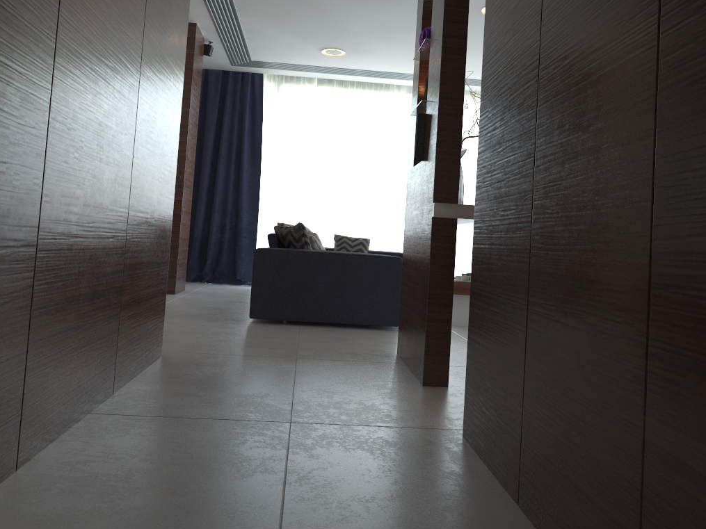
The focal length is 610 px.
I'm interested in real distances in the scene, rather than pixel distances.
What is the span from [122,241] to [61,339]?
529 mm

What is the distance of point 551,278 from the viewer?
4.23 feet

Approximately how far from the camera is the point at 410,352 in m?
2.92

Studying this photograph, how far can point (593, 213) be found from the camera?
1111mm

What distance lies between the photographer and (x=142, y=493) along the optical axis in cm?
137

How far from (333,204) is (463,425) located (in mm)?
5720

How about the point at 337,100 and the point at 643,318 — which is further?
the point at 337,100

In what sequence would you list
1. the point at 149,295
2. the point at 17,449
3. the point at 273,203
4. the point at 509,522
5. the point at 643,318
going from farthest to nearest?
1. the point at 273,203
2. the point at 149,295
3. the point at 17,449
4. the point at 509,522
5. the point at 643,318

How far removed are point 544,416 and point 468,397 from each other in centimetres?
59

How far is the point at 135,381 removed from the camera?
2.35m

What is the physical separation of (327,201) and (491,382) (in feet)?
19.6

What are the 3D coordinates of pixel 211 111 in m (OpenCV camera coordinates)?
(-1.70, -1.83, 7.21)

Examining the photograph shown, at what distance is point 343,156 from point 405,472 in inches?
241

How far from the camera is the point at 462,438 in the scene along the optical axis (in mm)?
1916

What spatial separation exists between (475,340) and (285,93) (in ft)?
20.2

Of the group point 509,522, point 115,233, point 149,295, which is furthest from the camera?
point 149,295

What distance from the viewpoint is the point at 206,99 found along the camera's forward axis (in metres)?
7.27

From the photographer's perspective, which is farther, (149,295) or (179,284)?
(179,284)

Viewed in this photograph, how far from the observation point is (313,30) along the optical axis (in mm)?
5611

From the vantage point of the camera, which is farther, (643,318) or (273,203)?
(273,203)

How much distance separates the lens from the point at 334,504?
1.38 meters

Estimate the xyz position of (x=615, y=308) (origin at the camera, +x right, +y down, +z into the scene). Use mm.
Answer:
(433, 72, 1022)

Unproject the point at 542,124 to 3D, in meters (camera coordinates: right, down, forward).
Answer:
(0.43, -0.32, 1.37)
